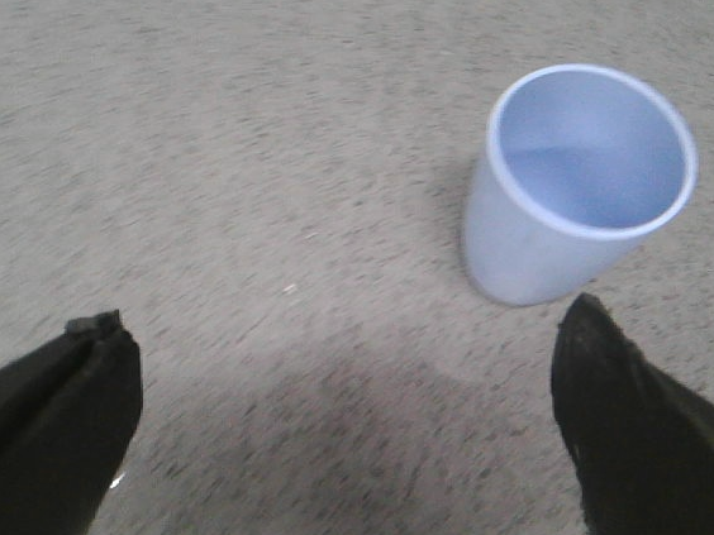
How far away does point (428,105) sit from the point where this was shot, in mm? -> roughly 366 mm
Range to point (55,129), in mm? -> roughly 348 mm
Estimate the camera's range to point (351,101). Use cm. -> roughly 36.5 cm
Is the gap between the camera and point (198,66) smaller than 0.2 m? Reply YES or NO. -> NO
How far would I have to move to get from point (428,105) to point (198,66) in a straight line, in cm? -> roughly 14.1 cm
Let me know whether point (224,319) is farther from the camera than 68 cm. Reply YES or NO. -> NO
